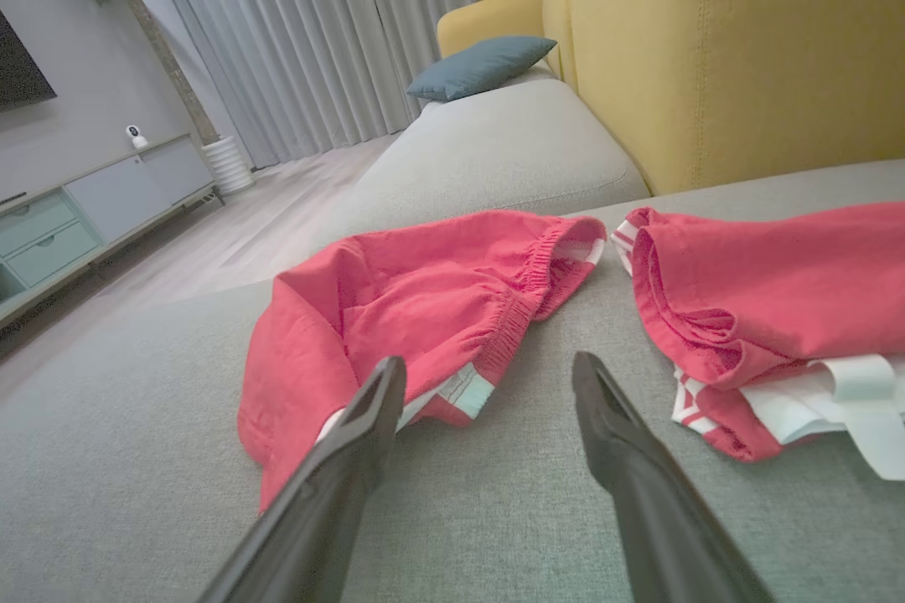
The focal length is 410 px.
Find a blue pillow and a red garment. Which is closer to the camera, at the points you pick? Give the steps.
Blue pillow: at (484, 65), depth ≈ 148.4 cm
Red garment: at (882, 277), depth ≈ 19.5 cm
Comparison: 19.5 < 148.4
Closer to the camera: red garment
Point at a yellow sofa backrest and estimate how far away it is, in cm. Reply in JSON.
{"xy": [737, 89], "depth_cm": 44.2}
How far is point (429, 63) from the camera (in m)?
3.228
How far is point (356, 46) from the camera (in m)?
3.176
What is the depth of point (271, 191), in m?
2.827
